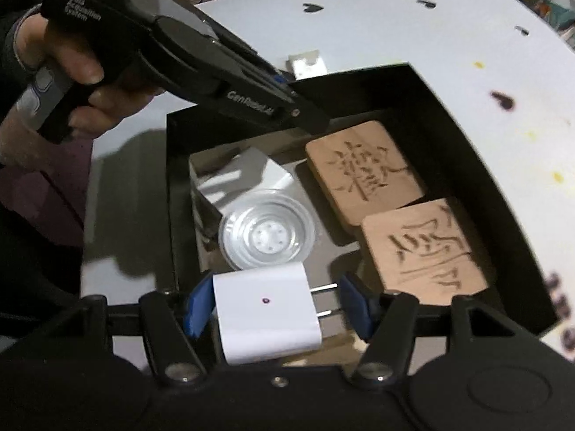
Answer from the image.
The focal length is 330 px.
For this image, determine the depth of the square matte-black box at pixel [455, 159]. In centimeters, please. 18.7 cm
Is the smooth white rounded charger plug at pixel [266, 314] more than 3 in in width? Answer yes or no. No
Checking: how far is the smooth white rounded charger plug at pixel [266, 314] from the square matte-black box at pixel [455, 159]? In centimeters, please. 15.1 cm
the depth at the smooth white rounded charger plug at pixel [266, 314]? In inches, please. 4.6 in
